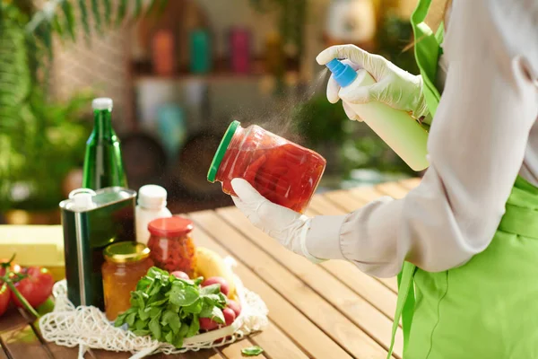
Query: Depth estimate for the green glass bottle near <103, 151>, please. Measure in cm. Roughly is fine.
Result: Relative to the camera, the green glass bottle near <103, 151> sits at a depth of 171 cm.
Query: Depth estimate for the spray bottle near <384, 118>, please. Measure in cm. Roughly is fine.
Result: Relative to the camera, the spray bottle near <384, 118> sits at a depth of 147 cm.
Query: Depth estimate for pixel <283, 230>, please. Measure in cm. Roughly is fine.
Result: Relative to the camera, pixel <283, 230> sits at a depth of 138 cm.
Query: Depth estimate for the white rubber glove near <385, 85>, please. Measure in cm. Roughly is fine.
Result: Relative to the camera, the white rubber glove near <385, 85> sits at a depth of 144 cm.
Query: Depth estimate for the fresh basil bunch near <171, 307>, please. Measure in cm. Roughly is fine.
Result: Relative to the camera, the fresh basil bunch near <171, 307> sits at a depth of 154 cm.
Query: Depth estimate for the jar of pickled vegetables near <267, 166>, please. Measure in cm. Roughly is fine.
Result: Relative to the camera, the jar of pickled vegetables near <267, 166> sits at a depth of 143 cm.
